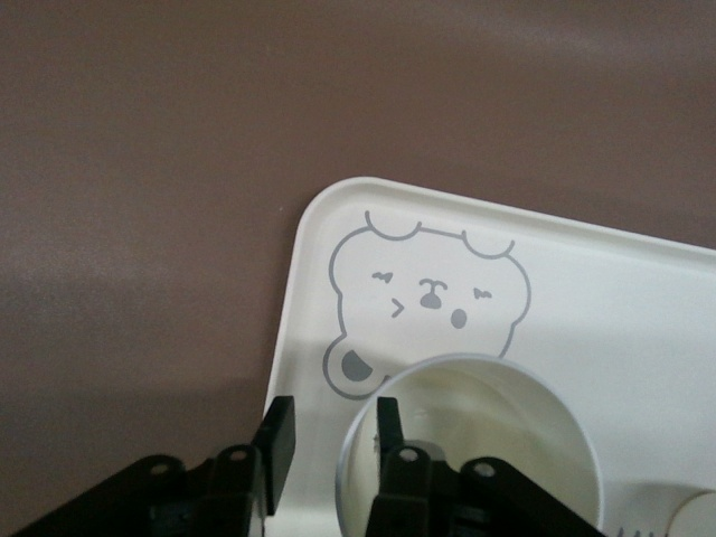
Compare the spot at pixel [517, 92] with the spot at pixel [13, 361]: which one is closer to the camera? spot at pixel [13, 361]
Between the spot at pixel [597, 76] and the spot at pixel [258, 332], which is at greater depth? spot at pixel [597, 76]
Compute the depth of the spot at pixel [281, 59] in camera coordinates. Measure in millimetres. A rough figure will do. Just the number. 217
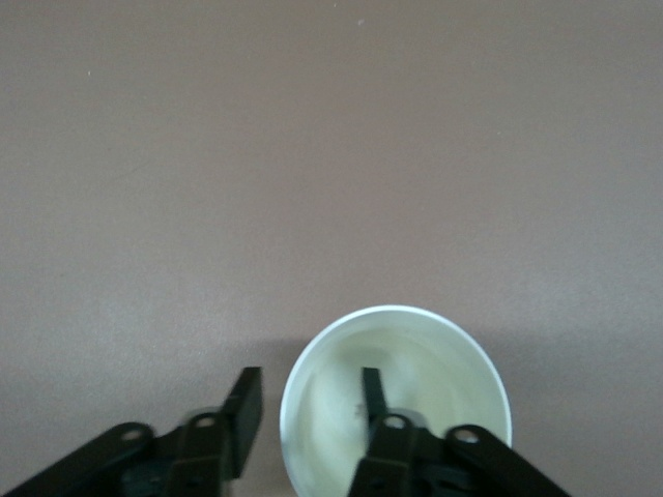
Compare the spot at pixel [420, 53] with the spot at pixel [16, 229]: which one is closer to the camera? spot at pixel [16, 229]
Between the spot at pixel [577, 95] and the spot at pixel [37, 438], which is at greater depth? spot at pixel [577, 95]
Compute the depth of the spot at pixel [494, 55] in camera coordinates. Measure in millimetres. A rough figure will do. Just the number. 265
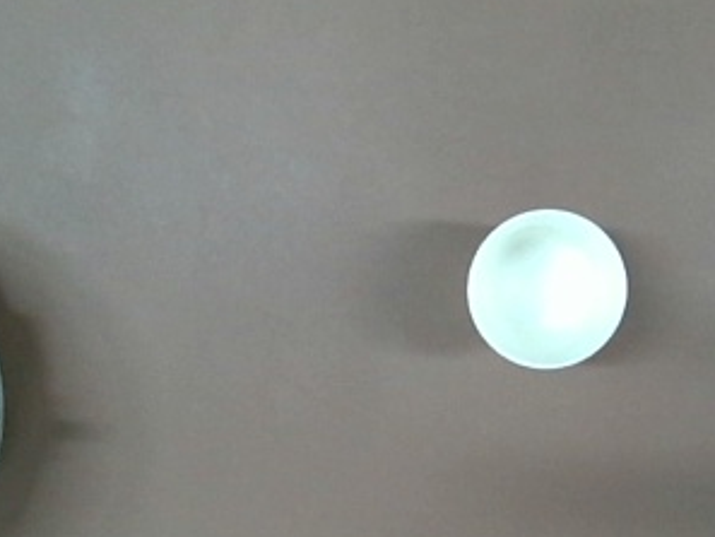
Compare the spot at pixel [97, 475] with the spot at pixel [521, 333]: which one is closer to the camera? spot at pixel [521, 333]
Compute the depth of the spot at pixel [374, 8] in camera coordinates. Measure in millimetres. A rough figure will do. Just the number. 534
